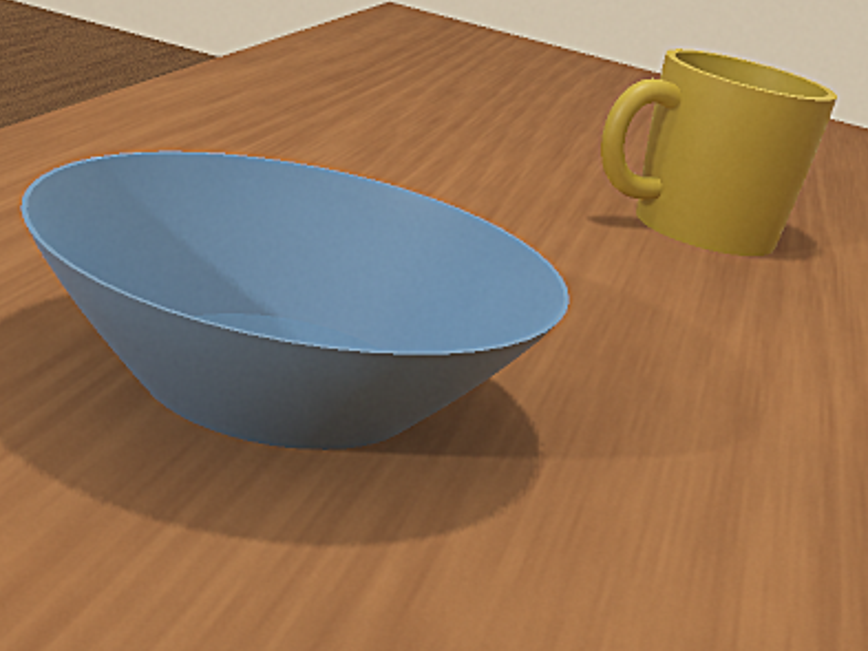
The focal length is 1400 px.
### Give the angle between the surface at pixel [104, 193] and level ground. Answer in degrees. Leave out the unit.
56

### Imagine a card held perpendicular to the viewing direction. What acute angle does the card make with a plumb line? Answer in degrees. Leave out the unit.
21

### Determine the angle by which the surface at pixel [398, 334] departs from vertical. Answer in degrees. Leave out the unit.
42

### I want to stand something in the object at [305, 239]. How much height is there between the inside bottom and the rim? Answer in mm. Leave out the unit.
39

